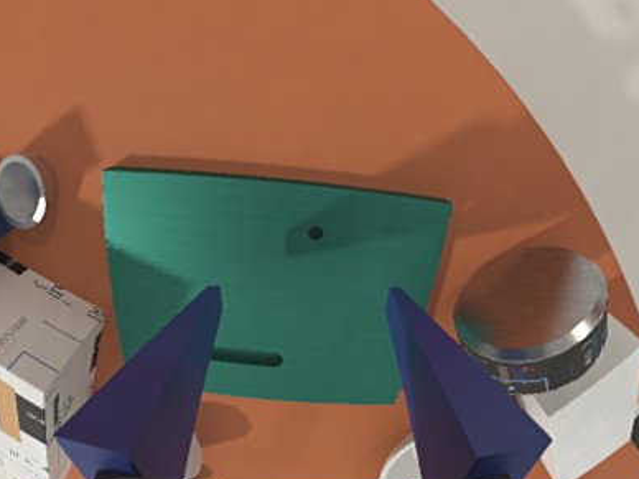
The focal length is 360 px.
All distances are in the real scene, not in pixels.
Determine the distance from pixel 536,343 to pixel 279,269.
5.0 inches
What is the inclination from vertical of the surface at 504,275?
0°
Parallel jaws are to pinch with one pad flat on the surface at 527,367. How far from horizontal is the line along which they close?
57°
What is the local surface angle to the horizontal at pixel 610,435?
0°
